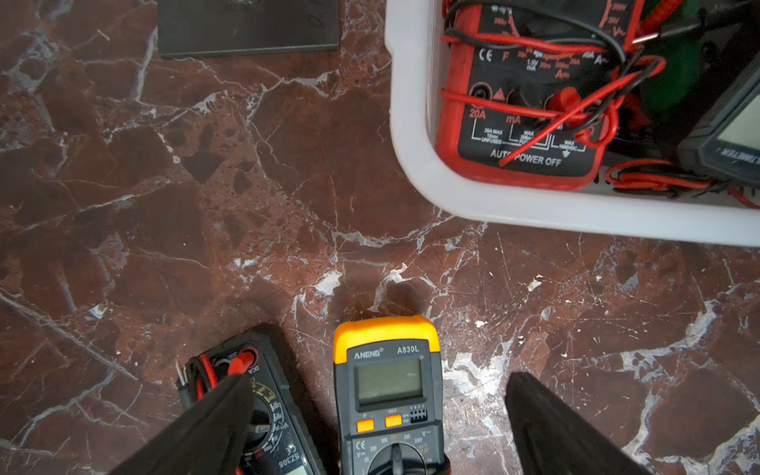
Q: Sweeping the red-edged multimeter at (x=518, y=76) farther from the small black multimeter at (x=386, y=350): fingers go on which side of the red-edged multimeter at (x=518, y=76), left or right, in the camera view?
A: left
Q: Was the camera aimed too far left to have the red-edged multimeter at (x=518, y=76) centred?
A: yes
